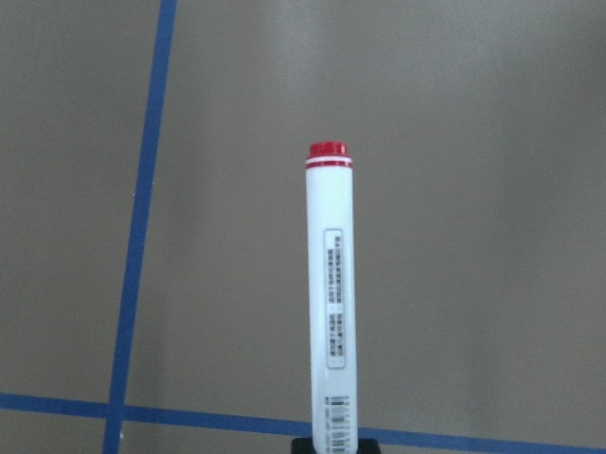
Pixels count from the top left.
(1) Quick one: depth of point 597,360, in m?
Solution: The depth is 0.316 m.
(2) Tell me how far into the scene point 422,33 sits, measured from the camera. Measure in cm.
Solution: Maybe 30.0 cm.
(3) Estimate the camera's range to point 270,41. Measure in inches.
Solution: 11.4 in or so.
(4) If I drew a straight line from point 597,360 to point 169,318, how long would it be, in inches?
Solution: Close to 11.9 in.
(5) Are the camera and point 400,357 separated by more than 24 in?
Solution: No
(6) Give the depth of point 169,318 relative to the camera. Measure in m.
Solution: About 0.284 m.
